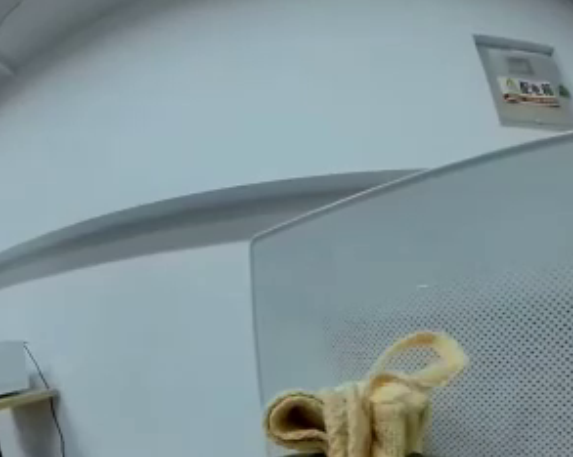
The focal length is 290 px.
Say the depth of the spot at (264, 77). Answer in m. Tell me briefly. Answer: Approximately 1.32 metres.
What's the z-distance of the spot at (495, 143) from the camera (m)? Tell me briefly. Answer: Maybe 0.98 metres.
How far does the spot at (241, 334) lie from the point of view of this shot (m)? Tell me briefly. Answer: It's roughly 1.15 metres from the lens.
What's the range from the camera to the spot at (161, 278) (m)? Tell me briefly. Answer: About 1.33 metres from the camera.
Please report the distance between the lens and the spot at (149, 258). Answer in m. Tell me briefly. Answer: I'd say 1.38 metres.
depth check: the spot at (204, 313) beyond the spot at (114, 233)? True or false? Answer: false
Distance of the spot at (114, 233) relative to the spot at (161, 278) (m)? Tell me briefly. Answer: 0.39 metres or so.
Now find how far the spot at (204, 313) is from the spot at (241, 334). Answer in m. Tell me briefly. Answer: It comes to 0.19 metres.
